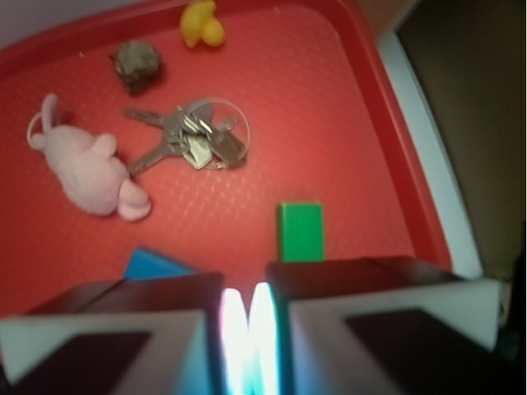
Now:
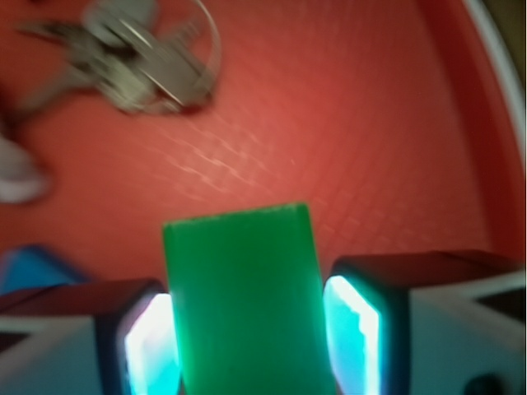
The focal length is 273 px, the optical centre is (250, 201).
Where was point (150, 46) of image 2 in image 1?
[211, 132]
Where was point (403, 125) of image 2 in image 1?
[354, 173]
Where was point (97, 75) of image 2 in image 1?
[183, 149]
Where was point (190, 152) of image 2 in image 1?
[233, 191]
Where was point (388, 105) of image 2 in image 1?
[346, 162]
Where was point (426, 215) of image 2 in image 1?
[369, 225]
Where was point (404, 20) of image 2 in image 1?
[357, 108]
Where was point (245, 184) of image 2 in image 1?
[264, 209]
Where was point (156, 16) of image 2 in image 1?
[213, 113]
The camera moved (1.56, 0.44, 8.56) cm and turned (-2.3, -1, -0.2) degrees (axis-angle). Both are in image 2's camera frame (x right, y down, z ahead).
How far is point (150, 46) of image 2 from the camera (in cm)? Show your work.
In image 1: (211, 132)
Lens distortion: too large to triangulate
Depth by eye: about 10.0 cm
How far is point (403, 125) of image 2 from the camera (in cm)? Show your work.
In image 1: (354, 173)
Lens distortion: small
Corrected for the turn = (354, 173) rotated by (2.3, 1, 0.2) degrees = (360, 162)
Disparity in x = 360 - 403 = -43 px
Pixels from centre = 360 - 250 = 110 px
Depth = (focal length * move right - pixels from centre * move ahead) / disparity = (273 * 1.56 - 110 * 8.56) / (-43) = (425.88 - 941.6) / (-43) = -515.72 / (-43) = 12.0 cm
